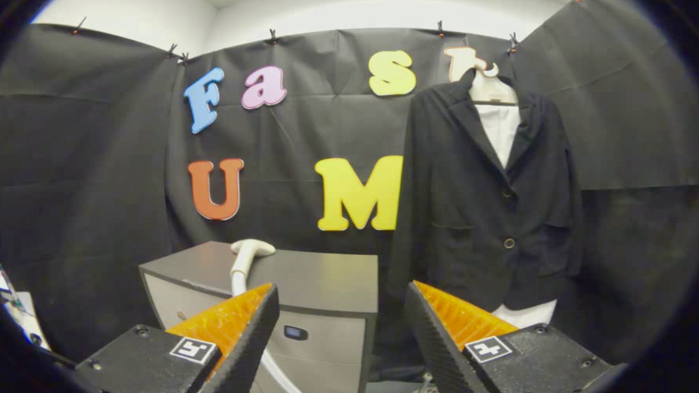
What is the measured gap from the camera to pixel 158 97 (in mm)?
804

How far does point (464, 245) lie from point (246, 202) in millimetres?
764

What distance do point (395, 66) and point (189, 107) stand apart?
0.913 metres

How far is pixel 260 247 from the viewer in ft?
1.790

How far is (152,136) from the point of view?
2.695 ft

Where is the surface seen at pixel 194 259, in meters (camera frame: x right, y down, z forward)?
(-0.353, 0.169, 0.479)

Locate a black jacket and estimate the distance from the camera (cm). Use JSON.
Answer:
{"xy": [491, 201], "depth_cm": 45.2}

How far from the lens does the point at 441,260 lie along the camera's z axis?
0.480m

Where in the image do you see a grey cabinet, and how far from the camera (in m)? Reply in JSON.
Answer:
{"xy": [323, 278], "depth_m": 0.455}

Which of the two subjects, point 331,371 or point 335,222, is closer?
point 331,371

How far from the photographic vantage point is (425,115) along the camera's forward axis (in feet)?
1.674

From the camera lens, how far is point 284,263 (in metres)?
0.528

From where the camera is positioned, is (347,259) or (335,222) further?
(335,222)

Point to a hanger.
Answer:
(491, 88)

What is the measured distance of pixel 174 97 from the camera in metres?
0.872

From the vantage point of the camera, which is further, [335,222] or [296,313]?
[335,222]

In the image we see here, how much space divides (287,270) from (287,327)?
15.6 cm

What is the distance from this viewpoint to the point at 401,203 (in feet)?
1.798

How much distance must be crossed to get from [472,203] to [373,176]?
1.460 ft

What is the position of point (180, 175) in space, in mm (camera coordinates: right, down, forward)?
(-729, -96, 905)
